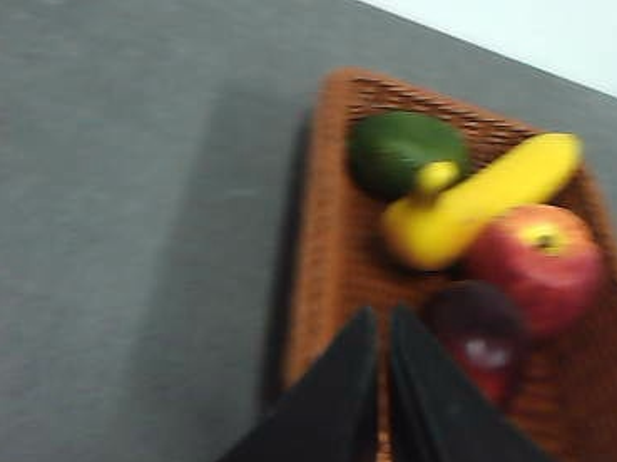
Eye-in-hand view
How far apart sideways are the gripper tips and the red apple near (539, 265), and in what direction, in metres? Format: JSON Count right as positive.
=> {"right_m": 0.078}
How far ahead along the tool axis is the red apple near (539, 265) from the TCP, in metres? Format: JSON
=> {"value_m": 0.235}
